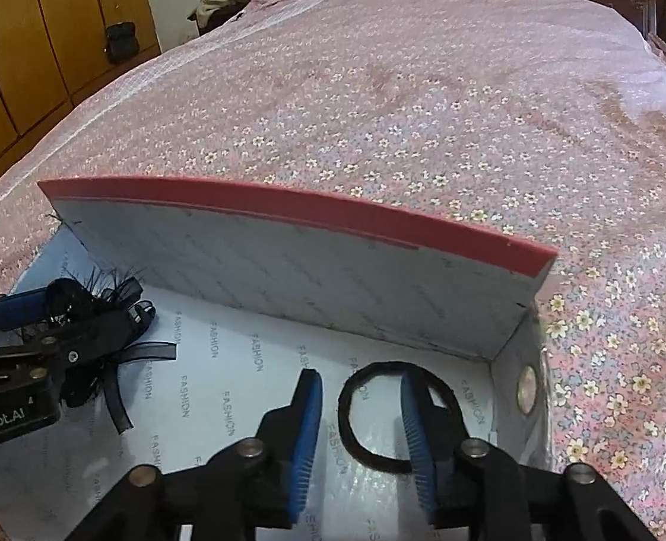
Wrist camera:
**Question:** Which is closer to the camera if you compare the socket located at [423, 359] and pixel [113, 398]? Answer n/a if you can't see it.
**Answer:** n/a

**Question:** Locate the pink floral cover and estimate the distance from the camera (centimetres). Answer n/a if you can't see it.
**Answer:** [477, 102], 32.6 cm

